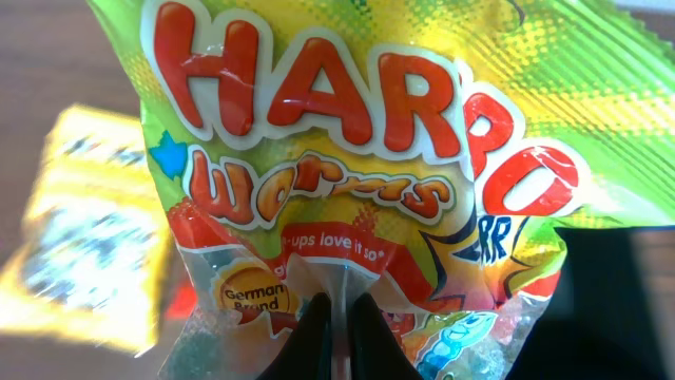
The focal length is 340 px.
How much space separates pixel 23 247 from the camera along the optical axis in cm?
23.6

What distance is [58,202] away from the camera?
243 millimetres

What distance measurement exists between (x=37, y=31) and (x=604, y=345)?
58.5cm

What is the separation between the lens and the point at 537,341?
0.293 metres

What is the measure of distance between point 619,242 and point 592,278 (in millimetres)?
53

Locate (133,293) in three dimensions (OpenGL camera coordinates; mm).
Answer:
(-148, -74, -243)

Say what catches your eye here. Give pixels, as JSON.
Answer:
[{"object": "Haribo bag", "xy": [348, 158]}]

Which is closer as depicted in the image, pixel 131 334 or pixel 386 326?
pixel 386 326

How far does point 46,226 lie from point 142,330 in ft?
0.326

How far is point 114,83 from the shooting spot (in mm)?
306

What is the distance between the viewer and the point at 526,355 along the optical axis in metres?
0.288

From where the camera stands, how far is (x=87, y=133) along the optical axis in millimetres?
266

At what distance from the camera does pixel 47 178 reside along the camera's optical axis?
247 millimetres

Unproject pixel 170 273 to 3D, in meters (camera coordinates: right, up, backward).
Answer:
(-0.135, -0.066, -0.271)

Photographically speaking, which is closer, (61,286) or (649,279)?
(61,286)

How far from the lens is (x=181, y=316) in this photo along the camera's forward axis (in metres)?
0.266

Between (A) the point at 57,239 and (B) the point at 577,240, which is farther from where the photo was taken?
(B) the point at 577,240
